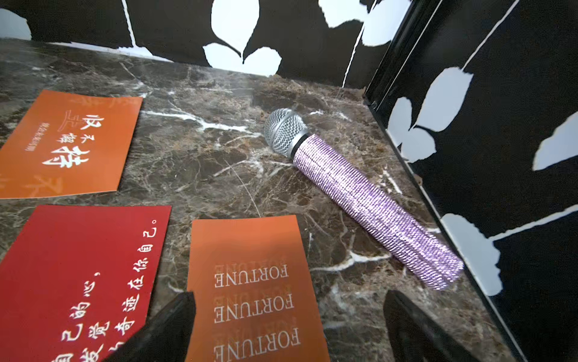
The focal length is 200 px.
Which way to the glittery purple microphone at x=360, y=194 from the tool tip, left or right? Should be right.
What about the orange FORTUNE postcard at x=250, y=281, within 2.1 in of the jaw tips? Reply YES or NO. NO
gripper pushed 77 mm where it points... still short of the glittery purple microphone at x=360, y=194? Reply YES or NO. YES
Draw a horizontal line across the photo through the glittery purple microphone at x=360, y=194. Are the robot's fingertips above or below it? In the photo, the robot's fingertips are below the glittery purple microphone at x=360, y=194.
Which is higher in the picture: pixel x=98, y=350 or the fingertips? The fingertips are higher in the picture.
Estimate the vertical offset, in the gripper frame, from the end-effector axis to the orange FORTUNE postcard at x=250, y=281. You'd move 2.1 in down.
